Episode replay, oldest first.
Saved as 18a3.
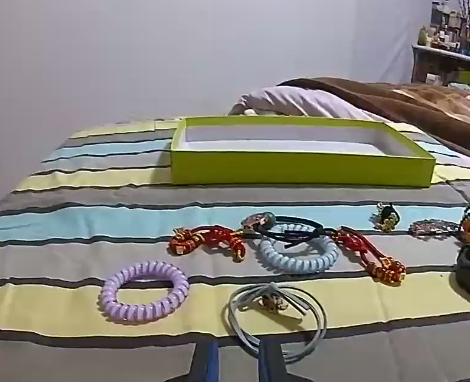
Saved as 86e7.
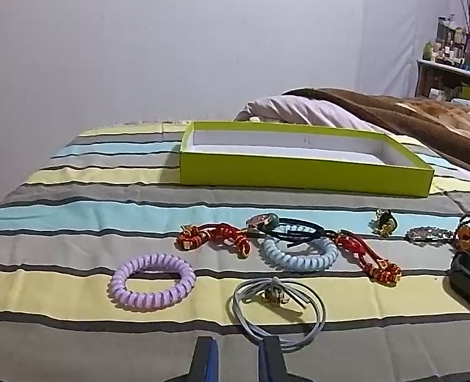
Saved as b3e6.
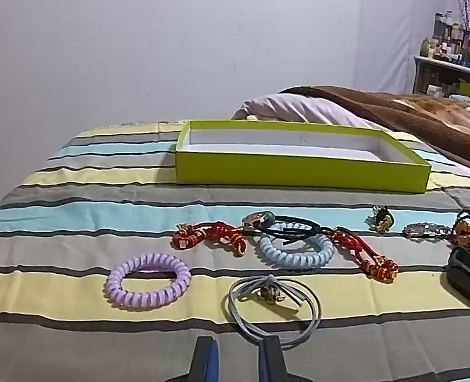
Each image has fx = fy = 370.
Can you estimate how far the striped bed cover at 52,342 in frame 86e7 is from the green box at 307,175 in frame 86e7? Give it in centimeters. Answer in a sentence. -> They're about 28.5 cm apart.
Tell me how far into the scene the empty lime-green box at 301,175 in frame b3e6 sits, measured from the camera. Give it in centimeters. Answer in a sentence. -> It's roughly 37.9 cm from the lens.
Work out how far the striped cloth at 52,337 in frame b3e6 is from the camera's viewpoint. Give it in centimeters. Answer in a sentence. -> The depth is 17.8 cm.
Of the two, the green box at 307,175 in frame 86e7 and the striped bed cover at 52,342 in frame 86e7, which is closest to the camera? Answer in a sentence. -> Pretty sure it's the striped bed cover.
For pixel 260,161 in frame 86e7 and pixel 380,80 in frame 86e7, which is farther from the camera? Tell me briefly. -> Pixel 380,80 in frame 86e7, I'd say.
